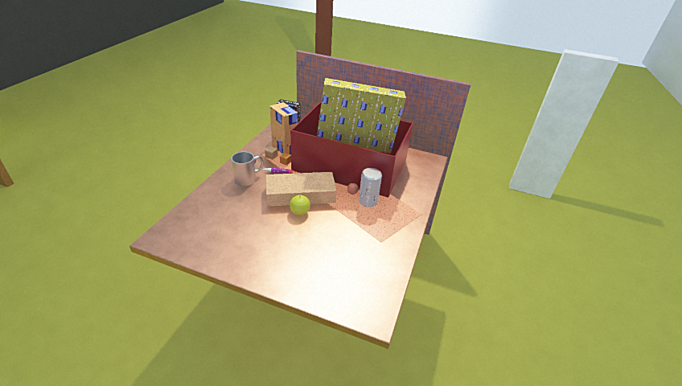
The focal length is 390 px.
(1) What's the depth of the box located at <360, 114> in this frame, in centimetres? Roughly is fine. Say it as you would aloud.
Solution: one hundred thirty-four centimetres
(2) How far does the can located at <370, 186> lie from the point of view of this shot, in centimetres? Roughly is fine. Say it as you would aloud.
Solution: one hundred twenty-six centimetres
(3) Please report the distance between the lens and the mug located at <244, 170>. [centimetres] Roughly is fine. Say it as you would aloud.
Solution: one hundred thirty-four centimetres
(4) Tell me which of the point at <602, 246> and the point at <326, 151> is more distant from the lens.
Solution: the point at <602, 246>
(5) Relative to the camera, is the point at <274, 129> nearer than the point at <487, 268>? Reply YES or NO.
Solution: YES
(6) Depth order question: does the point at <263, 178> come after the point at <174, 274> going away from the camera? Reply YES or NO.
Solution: NO
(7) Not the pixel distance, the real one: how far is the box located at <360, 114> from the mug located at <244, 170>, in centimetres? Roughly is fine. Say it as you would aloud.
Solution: forty-four centimetres
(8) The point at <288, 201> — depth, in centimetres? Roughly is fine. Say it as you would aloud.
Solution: one hundred twenty-nine centimetres
